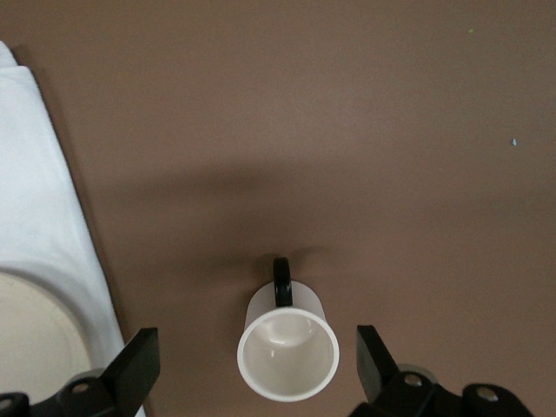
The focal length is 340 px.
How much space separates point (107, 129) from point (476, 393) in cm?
38.0

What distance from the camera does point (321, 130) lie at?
36.0cm

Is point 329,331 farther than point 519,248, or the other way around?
point 519,248

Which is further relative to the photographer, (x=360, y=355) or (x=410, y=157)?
(x=410, y=157)

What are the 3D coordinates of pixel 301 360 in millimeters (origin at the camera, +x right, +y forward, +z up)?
(24, 369, -165)

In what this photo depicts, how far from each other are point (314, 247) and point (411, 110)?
0.595 ft

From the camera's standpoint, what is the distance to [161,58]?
34.3 centimetres

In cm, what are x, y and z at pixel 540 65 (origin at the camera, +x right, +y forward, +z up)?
(27.6, 35.3, 15.3)

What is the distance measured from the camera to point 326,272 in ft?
1.276

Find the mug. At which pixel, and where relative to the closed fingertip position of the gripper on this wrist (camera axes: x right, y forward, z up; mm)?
(290, 361), offset (22, 208, -109)

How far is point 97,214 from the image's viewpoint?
371mm

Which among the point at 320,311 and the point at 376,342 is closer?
the point at 376,342

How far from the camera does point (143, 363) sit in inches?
5.19

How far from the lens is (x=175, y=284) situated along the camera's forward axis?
15.25 inches

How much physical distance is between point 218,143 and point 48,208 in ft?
0.664

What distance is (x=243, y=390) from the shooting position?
0.414m

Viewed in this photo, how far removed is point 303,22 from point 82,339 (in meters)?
0.424

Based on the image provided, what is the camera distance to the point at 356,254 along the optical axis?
15.18 inches
